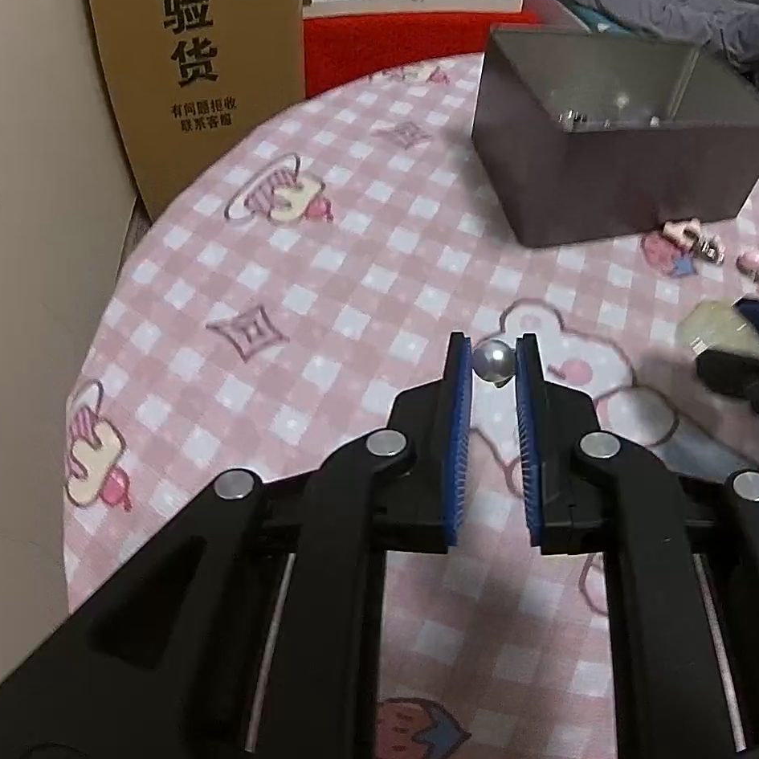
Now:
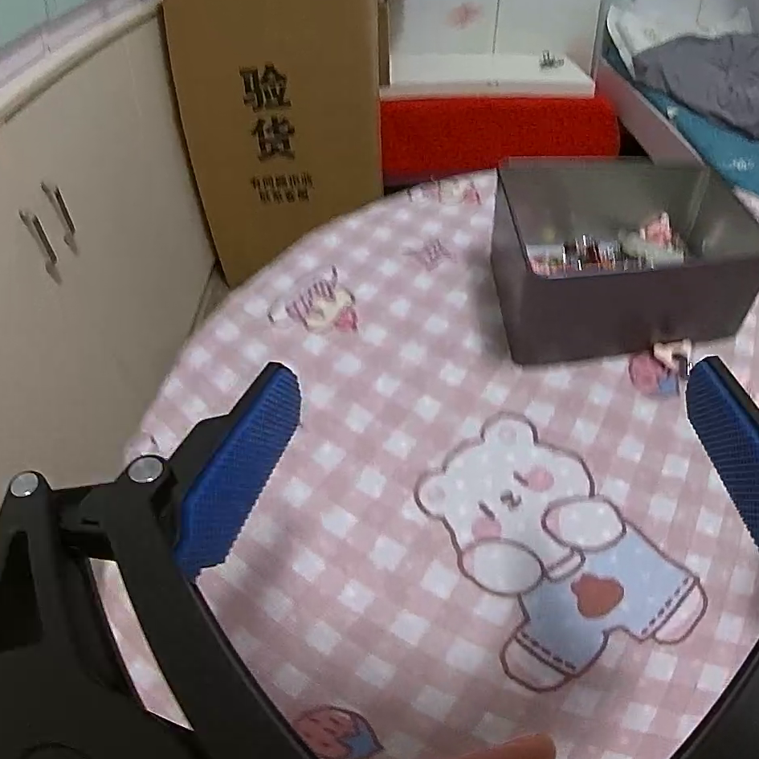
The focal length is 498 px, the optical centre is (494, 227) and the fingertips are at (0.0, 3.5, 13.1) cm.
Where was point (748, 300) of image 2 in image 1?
[753, 178]
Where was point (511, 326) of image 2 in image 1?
[512, 204]
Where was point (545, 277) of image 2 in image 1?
[573, 131]
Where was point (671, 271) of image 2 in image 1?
[695, 131]
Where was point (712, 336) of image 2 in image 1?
[716, 216]
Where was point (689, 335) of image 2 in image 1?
[697, 214]
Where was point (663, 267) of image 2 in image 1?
[687, 127]
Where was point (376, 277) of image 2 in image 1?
[346, 161]
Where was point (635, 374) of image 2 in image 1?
[649, 253]
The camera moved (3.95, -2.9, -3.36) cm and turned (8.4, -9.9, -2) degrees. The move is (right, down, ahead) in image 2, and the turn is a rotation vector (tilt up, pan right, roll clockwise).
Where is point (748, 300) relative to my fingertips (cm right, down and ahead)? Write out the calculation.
Same point in image 1: (753, 178)
Lens distortion: large, but it has little effect on this depth
With the camera's turn undone = (753, 178) rotated by (-8.4, 9.9, 2) degrees = (874, 262)
Disparity in x = 874 - 748 = 126 px
Pixels from centre = 874 - 494 = 380 px
Depth = (focal length * move right - pixels from centre * move ahead) / disparity = (498 * 3.95 - 380 * (-3.36)) / 126 = (1967.1 - (-1276.8)) / 126 = 3243.9 / 126 = 25.7 cm
Right of the camera ~ 14.6 cm
Down from the camera ~ 4.3 cm
Offset = (right, down, depth) - fingertips = (14.6, 4.3, 25.7) - (0.0, 3.5, 13.1) = (14.6, 0.8, 12.6) cm
Would closing now pinch that exact spot? no
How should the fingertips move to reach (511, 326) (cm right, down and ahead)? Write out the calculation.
Same point in image 1: (512, 204)
Lens distortion: small
With the camera's turn undone = (512, 204) rotated by (-8.4, 9.9, 2) degrees = (600, 280)
Disparity in x = 600 - 511 = 89 px
Pixels from centre = 600 - 494 = 106 px
Depth = (focal length * move right - pixels from centre * move ahead) / disparity = (498 * 3.95 - 106 * (-3.36)) / 89 = (1967.1 - (-356.16)) / 89 = 2323.26 / 89 = 26.1 cm
Right of the camera = (x - centre x) * depth / focal length = (511 - 494) * 26.1 / 498 = 0.9 cm
Down from the camera = (y - centre y) * depth / focal length = (326 - 227) * 26.1 / 498 = 5.2 cm
Offset = (right, down, depth) - fingertips = (0.9, 5.2, 26.1) - (0.0, 3.5, 13.1) = (0.9, 1.7, 13.0) cm
Would closing now pinch that exact spot? no
